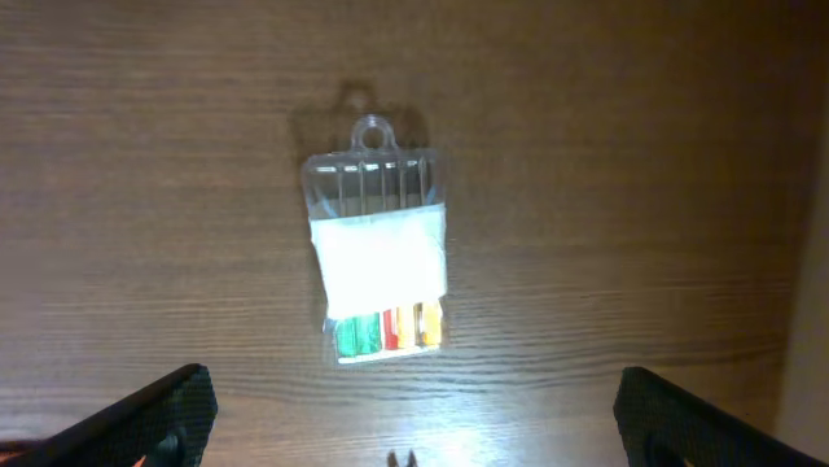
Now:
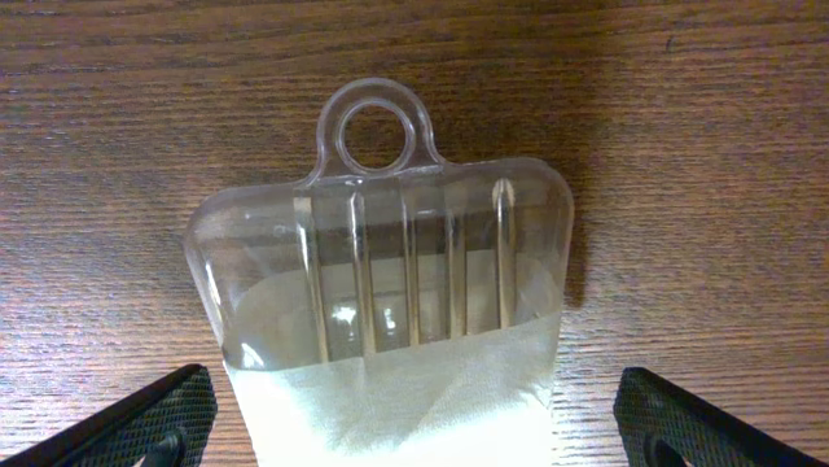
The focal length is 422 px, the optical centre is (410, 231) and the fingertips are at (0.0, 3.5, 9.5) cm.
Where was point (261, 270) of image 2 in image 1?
[331, 181]
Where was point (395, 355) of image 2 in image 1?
[381, 215]
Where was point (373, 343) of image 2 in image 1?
[373, 212]
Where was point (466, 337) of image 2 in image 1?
[407, 209]
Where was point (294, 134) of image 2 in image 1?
[333, 138]
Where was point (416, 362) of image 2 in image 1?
[389, 218]
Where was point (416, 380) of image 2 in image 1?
[389, 225]
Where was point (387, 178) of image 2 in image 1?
[380, 149]
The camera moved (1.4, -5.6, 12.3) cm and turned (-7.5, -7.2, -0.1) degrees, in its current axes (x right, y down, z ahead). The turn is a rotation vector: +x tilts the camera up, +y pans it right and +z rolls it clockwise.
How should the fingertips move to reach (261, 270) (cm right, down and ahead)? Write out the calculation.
In image 1: (331, 181)
Lens distortion: small
Corrected for the turn = (331, 181) rotated by (7.5, 7.2, 0.1) degrees = (384, 125)
Parallax in y = 125 - 270 = -145 px
Pixels from centre = 125 - 231 = -106 px
Depth = (focal length * move down - pixels from centre * move ahead) / parallax = (422 * (-5.6) - (-106) * 12.3) / (-145) = (-2363.2 - (-1303.8)) / (-145) = -1059.4 / (-145) = 7.3 cm
Right of the camera = (x - centre x) * depth / focal length = (261 - 410) * 7.3 / 422 = -2.6 cm
Down from the camera = (y - centre y) * depth / focal length = (270 - 231) * 7.3 / 422 = 0.7 cm
From the fingertips = (right, down, depth) - fingertips = (-2.6, 0.7, 7.3) - (0.0, 3.5, 9.5) = (-2.6, -2.8, -2.2) cm
Would the fingertips close on that exact spot? no
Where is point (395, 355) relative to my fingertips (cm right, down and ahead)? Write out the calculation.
In image 1: (381, 215)
Lens distortion: small
Corrected for the turn = (381, 215) rotated by (7.5, 7.2, 0.1) degrees = (434, 159)
Parallax in y = 159 - 355 = -196 px
Pixels from centre = 159 - 231 = -72 px
Depth = (focal length * move down - pixels from centre * move ahead) / parallax = (422 * (-5.6) - (-72) * 12.3) / (-196) = (-2363.2 - (-885.6)) / (-196) = -1477.6 / (-196) = 7.5 cm
Right of the camera = (x - centre x) * depth / focal length = (395 - 410) * 7.5 / 422 = -0.3 cm
Down from the camera = (y - centre y) * depth / focal length = (355 - 231) * 7.5 / 422 = 2.2 cm
From the fingertips = (right, down, depth) - fingertips = (-0.3, 2.2, 7.5) - (0.0, 3.5, 9.5) = (-0.3, -1.3, -2.0) cm
Would the fingertips close on that exact spot? no
